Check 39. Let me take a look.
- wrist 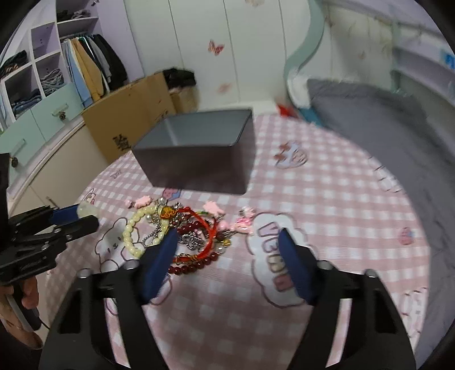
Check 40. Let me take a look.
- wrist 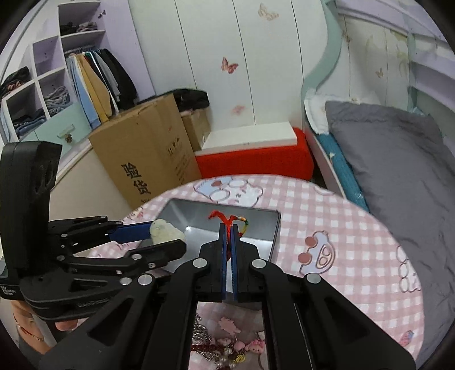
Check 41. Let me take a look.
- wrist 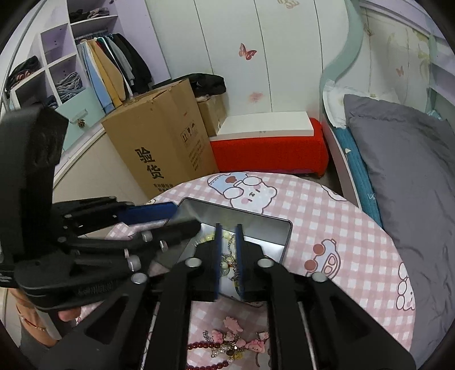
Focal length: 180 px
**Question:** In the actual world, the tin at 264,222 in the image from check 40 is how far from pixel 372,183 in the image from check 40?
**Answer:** In the real scene, the tin at 264,222 in the image from check 40 and pixel 372,183 in the image from check 40 are separated by 58.4 centimetres, point to point.

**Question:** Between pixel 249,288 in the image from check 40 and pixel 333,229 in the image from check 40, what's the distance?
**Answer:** From pixel 249,288 in the image from check 40 to pixel 333,229 in the image from check 40 it is 19.6 centimetres.

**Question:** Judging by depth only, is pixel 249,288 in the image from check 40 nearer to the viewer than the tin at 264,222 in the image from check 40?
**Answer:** Yes

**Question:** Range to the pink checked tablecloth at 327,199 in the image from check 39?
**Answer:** The camera sees the pink checked tablecloth at 327,199 in the image from check 39 at a depth of 17.2 centimetres.

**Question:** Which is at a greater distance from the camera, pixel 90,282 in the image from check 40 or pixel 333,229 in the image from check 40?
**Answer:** Of the two, pixel 90,282 in the image from check 40 and pixel 333,229 in the image from check 40, the farther is pixel 333,229 in the image from check 40.

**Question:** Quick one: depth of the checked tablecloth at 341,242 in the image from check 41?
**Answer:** The range from the camera to the checked tablecloth at 341,242 in the image from check 41 is 19.5 centimetres.

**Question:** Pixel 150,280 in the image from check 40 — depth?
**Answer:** From the lens, pixel 150,280 in the image from check 40 is about 6.3 centimetres away.

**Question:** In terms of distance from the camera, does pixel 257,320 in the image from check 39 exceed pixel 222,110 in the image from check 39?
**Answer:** No

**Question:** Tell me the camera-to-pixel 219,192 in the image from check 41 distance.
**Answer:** From where the picture was taken, pixel 219,192 in the image from check 41 is about 31.2 centimetres away.

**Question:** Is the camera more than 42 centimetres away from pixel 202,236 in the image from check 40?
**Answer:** No

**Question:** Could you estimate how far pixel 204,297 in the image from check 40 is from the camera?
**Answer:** The z-distance from the camera to pixel 204,297 in the image from check 40 is 6.5 centimetres.

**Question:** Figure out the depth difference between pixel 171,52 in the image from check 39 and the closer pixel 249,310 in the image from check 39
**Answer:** How much farther pixel 171,52 in the image from check 39 is than pixel 249,310 in the image from check 39 from the camera: 90.5 centimetres.

